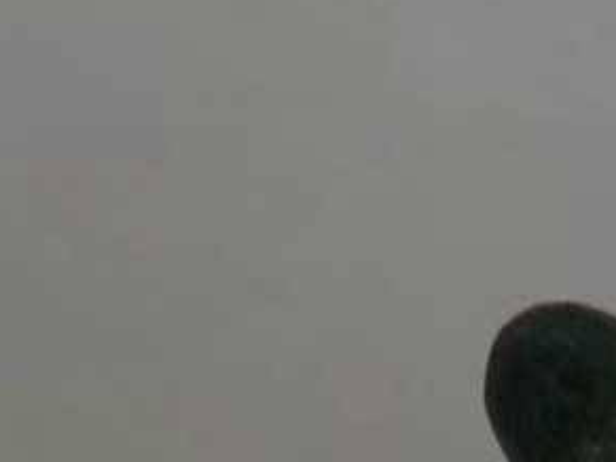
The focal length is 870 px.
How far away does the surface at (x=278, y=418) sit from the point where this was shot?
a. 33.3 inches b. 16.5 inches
b
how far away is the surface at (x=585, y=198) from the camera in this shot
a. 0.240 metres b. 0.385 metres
b
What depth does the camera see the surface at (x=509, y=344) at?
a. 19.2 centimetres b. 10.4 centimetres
b
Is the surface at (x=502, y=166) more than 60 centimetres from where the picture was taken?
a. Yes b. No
b
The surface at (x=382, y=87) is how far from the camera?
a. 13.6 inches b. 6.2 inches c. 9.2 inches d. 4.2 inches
a
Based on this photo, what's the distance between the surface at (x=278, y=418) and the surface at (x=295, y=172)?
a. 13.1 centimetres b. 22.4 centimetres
a
